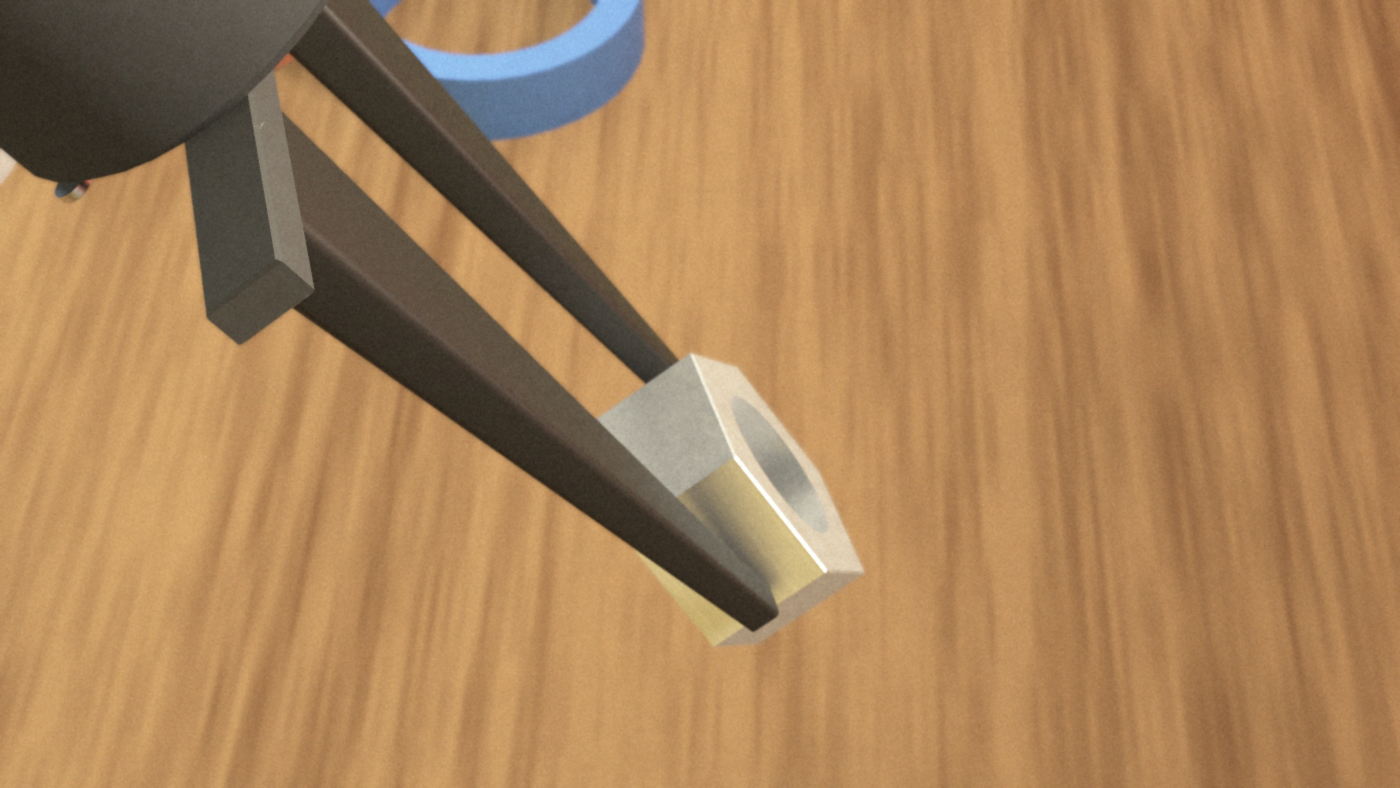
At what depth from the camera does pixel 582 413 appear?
0.315 m

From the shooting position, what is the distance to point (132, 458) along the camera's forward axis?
65.5 centimetres

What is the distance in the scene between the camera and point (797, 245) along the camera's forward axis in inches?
28.02

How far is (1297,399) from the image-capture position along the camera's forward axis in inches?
26.22

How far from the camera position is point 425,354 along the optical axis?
282 mm

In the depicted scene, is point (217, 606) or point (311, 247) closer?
point (311, 247)

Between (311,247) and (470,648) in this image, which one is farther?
(470,648)

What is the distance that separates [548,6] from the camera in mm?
794

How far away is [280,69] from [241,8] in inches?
20.38

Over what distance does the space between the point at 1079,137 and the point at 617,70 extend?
0.475 feet

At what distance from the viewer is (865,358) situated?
0.679 m

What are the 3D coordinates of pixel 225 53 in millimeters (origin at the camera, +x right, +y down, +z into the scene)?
(-52, -38, 266)

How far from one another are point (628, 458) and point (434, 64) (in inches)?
17.04

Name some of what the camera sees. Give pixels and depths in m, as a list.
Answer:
- nut (736, 490): 0.345 m

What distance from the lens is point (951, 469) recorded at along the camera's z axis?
64.9 cm

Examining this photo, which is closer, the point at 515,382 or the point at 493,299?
the point at 515,382

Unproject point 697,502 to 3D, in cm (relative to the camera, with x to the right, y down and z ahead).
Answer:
(0.0, 1.6, 34.5)
